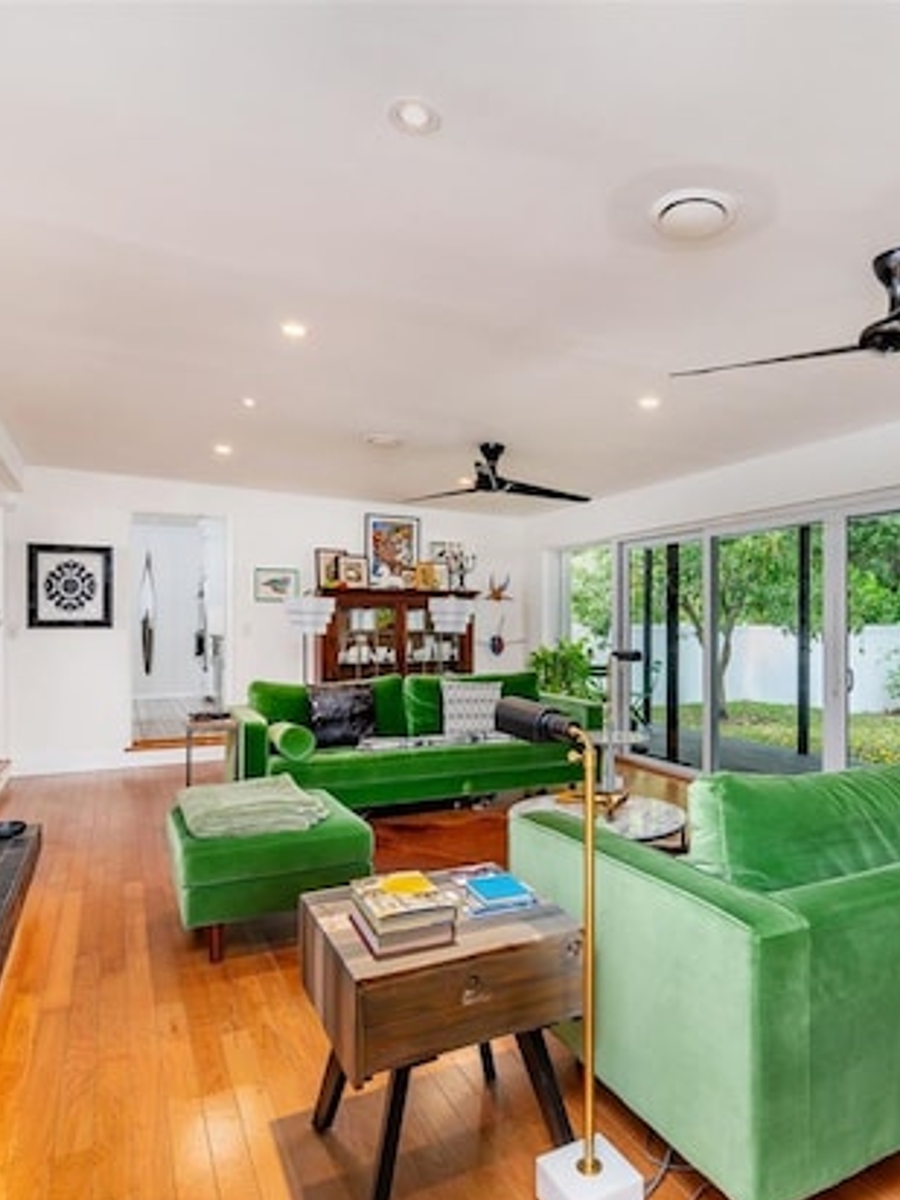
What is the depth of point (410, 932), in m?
1.634
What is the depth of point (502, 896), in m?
1.889
